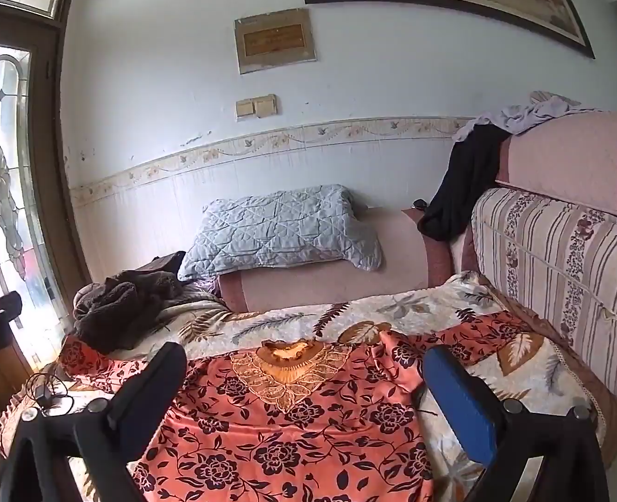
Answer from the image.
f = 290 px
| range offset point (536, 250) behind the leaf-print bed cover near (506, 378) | 8.8 centimetres |
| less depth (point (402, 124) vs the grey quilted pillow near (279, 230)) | the grey quilted pillow near (279, 230) |
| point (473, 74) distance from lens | 97.4 centimetres |
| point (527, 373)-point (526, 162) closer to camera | point (527, 373) |
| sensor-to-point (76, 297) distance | 78.8 centimetres |
